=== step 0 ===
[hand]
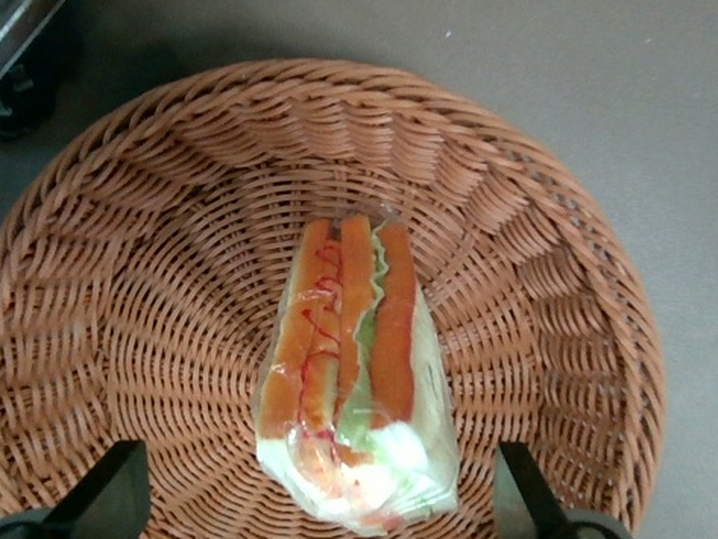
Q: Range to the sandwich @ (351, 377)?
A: About 175 mm.
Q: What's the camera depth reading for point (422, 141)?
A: Maybe 232 mm.
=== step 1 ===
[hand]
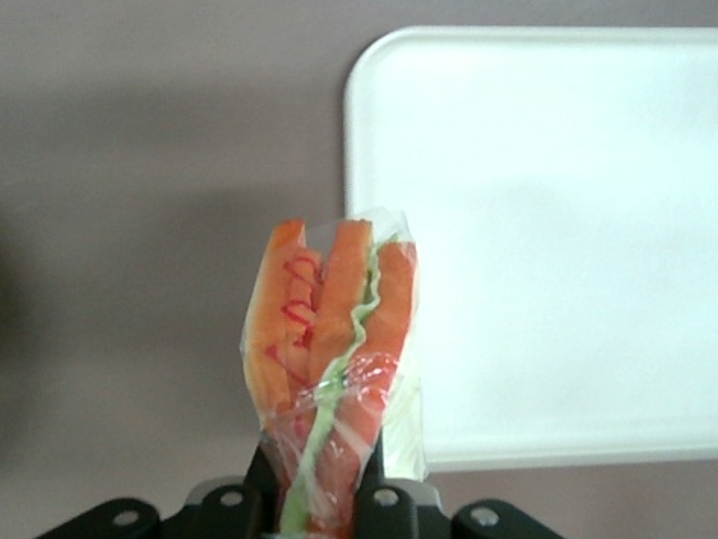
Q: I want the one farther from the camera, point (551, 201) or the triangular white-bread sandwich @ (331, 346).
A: I think point (551, 201).
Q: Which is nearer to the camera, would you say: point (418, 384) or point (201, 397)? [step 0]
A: Point (418, 384), I think.
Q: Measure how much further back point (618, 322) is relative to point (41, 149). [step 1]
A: Point (618, 322) sits 52 mm further back.
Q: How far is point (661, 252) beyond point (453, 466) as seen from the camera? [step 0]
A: Around 88 mm deeper.
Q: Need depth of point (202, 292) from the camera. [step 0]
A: 281 mm or so.
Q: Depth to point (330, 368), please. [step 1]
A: The camera is 140 mm from point (330, 368).
